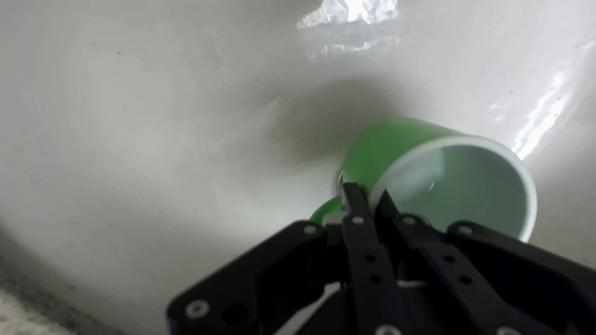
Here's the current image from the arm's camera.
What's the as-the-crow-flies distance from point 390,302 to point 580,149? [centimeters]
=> 26.1 centimeters
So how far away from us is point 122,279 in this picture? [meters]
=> 0.195 meters
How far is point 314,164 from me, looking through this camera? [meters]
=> 0.264 meters
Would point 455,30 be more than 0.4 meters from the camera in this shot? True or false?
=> False
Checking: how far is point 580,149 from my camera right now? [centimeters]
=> 25.4 centimeters
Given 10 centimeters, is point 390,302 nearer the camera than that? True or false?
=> True
